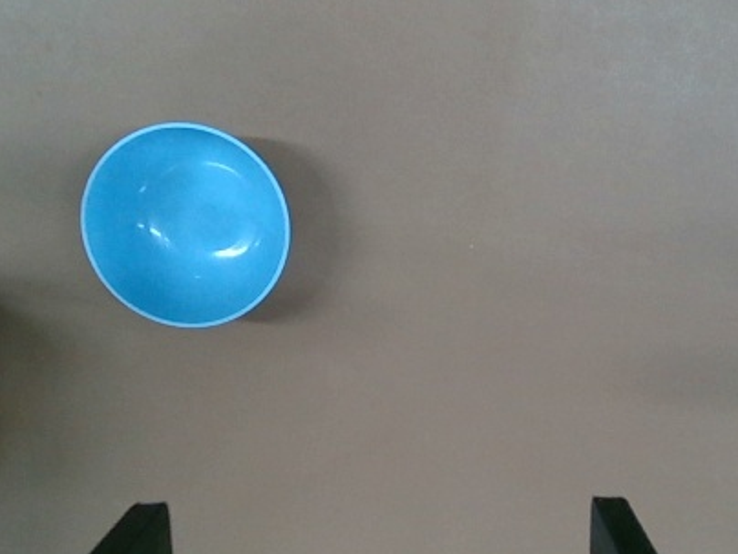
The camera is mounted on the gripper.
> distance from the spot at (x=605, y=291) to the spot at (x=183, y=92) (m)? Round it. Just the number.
0.33
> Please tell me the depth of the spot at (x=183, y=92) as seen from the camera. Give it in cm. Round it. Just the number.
50
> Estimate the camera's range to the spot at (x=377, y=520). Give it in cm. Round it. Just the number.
57
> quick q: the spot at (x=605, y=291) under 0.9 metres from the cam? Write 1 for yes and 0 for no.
1
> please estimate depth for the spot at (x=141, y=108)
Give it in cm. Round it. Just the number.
50
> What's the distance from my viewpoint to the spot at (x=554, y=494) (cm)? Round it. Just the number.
56
